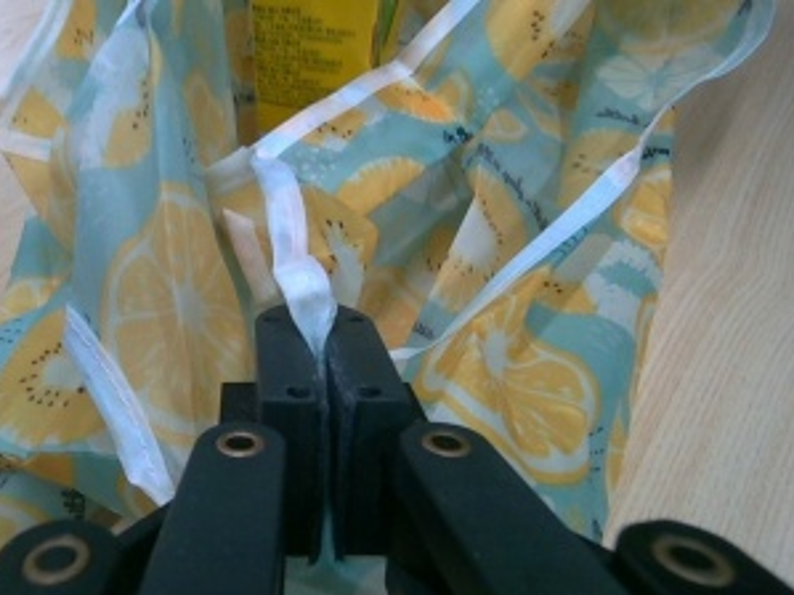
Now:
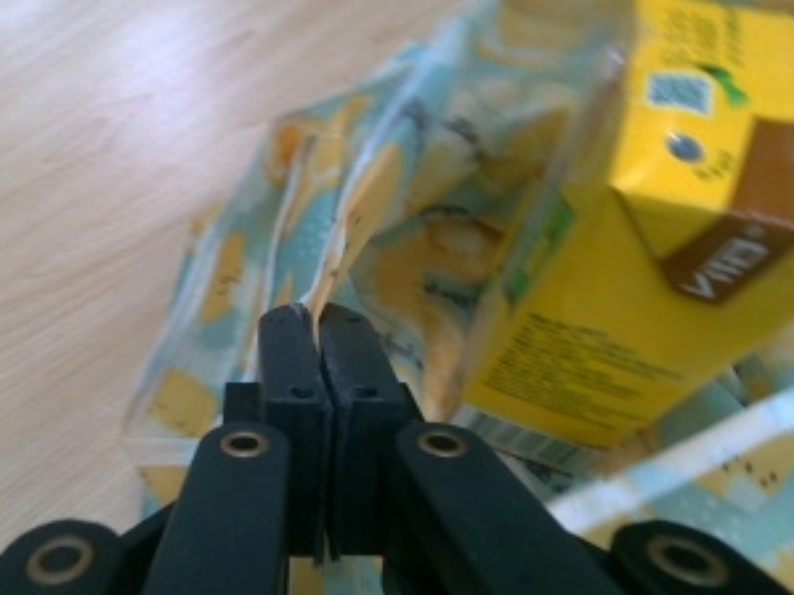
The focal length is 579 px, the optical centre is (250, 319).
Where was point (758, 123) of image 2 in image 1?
out of view
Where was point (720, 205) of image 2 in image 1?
out of view
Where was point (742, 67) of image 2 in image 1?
out of view
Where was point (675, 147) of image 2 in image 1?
out of view
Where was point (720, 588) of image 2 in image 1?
on the gripper
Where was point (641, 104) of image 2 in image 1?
out of view
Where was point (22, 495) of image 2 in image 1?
out of view
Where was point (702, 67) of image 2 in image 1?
out of view
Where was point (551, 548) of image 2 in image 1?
on the gripper
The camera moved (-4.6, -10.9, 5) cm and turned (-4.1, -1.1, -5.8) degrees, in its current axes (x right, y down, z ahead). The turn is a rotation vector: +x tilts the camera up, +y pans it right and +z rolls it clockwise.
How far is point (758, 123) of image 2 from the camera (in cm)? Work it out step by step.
Match in image 1: out of view, so can't triangulate
Estimated depth ~ 9.8 cm
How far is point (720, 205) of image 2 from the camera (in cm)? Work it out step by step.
Match in image 1: out of view, so can't triangulate
Estimated depth ~ 9.0 cm
